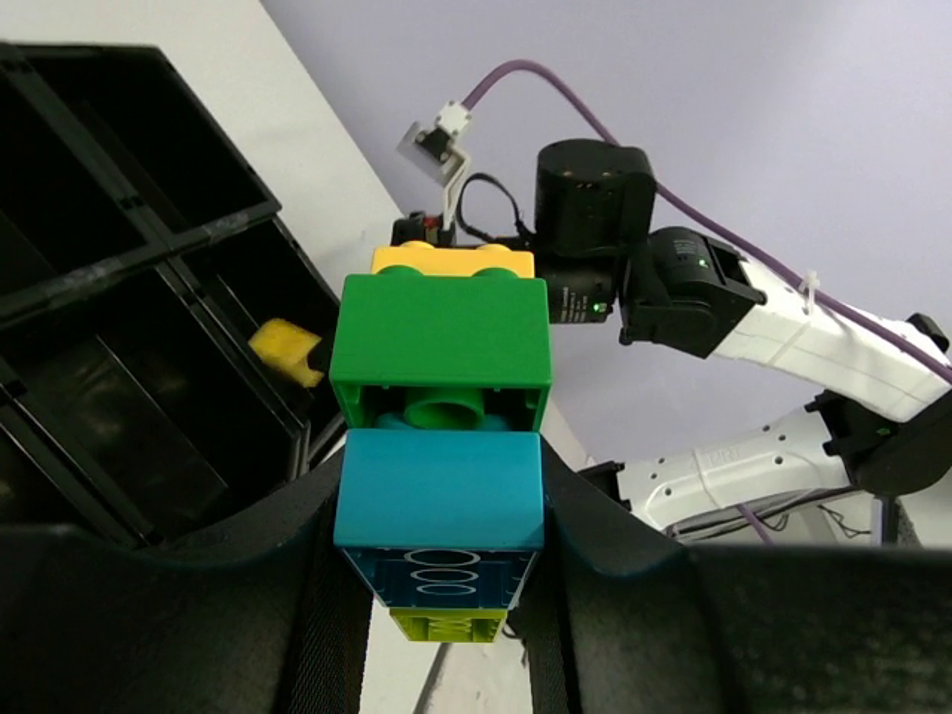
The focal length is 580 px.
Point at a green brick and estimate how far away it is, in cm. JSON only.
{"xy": [411, 330], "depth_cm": 8.9}
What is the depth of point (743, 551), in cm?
3.4
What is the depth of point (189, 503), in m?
0.369
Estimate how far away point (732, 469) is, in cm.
49.5
